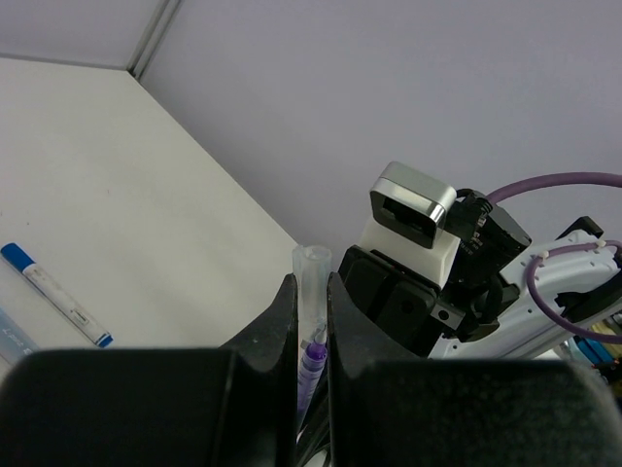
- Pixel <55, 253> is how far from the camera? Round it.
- Somewhere near 17in.
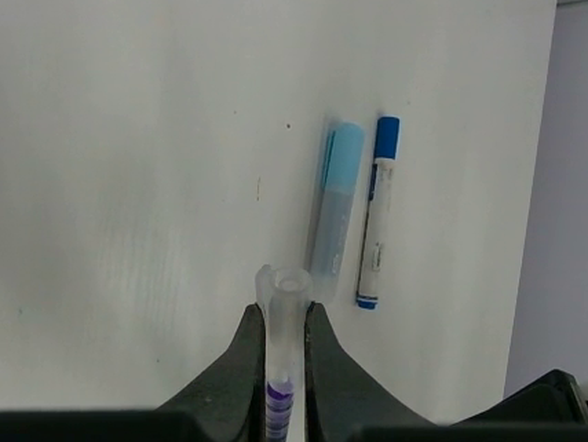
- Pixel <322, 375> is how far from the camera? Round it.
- Somewhere near 4in.
